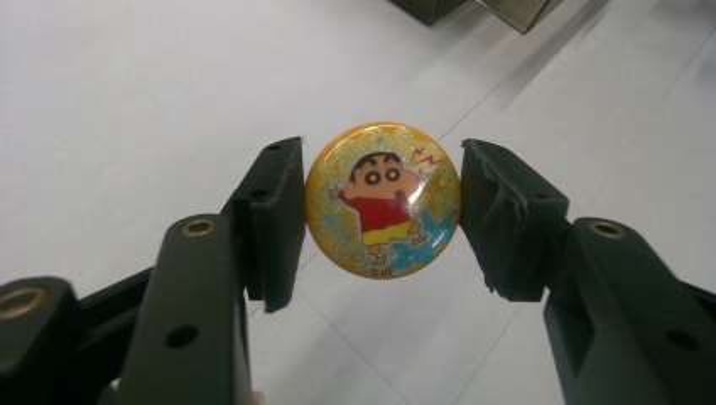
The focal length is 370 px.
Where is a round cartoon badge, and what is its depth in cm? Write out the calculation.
Pixel: (384, 181)
Edge pixels: (306, 200), (460, 200)
Size in pixels = 460 − 306 = 154 px
Real size ≈ 4.0 cm
Depth = focal length × real size / size in pixels = 370 × 4.0 / 154 = 9.6 cm
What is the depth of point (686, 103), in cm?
26.8
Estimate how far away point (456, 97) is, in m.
0.247
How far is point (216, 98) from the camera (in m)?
0.227
